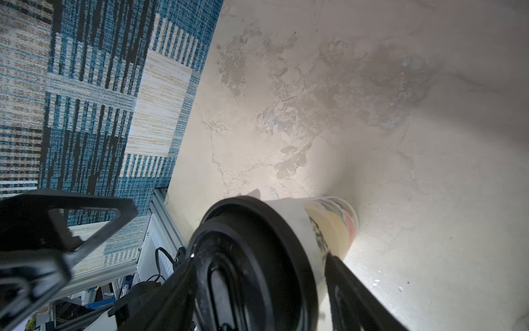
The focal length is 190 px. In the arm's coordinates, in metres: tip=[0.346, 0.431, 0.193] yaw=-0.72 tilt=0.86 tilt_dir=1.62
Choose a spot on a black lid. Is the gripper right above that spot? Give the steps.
Black lid: at (256, 291)
Going straight down, the gripper lands at: (262, 270)
Gap right in the picture ≈ 0.003 m
Gap up in the picture ≈ -0.005 m
Picture right, in the arm's axes = (cos(yaw), sin(yaw)) = (cos(-0.72), sin(-0.72)) = (0.752, -0.659)
Picture up, in the arm's axes = (-sin(yaw), cos(yaw)) = (0.659, 0.752)
Move = gap right × picture right + gap up × picture up = 0.003 × (0.752, -0.659) + (-0.005) × (0.659, 0.752) = (-0.001, -0.006) m
New position = tip + move = (0.346, 0.431) + (-0.001, -0.006) = (0.345, 0.425) m
Distance to move = √((-0.001)² + (-0.006)²) = 0.006 m
Lined up (within 0.02 m)? 0.006 < 0.02, so yes
